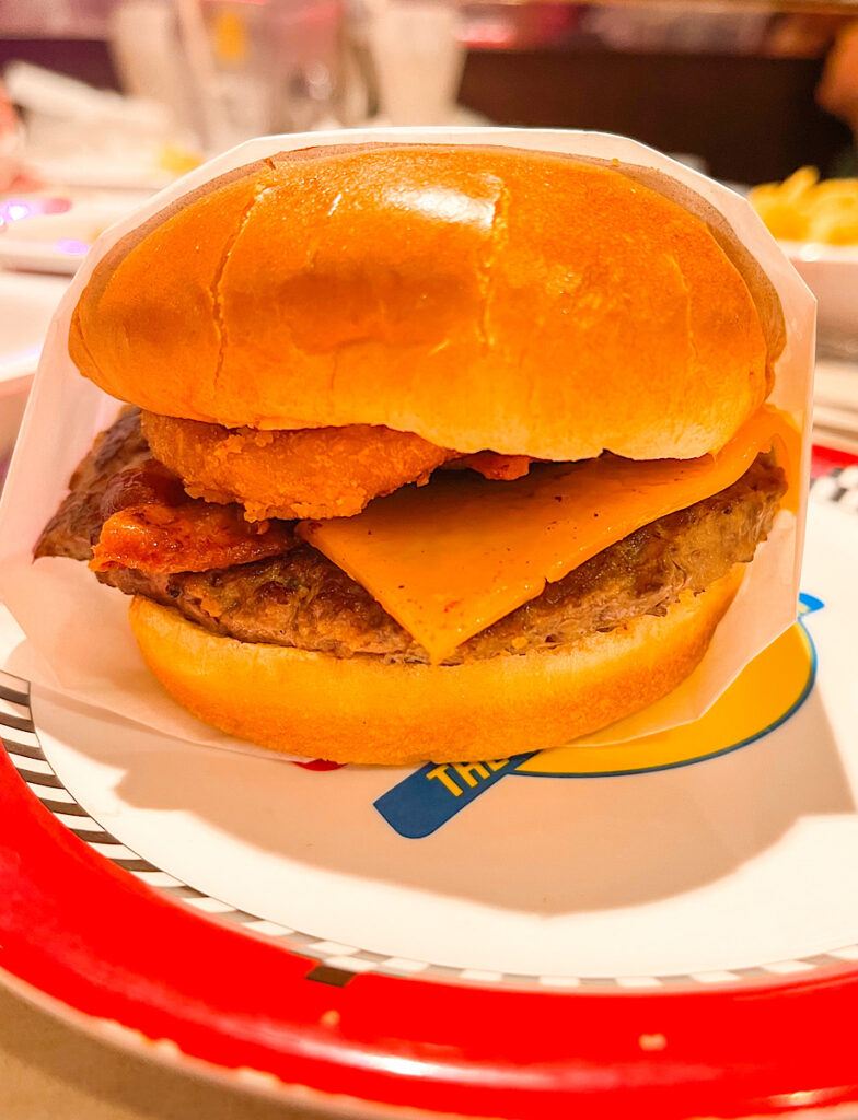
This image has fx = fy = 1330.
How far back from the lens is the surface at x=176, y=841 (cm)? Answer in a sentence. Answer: That's 19.8 centimeters.
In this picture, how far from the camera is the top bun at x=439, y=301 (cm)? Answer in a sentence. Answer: I'd estimate 18.3 centimeters.
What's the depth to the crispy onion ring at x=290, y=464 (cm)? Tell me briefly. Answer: Estimated at 20.2 centimeters.
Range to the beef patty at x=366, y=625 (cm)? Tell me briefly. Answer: Estimated at 20.4 centimeters.
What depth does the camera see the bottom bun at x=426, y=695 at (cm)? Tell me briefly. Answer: Close to 20.9 centimeters.
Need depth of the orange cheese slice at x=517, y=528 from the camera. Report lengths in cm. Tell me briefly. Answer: 20.8 centimeters or so.
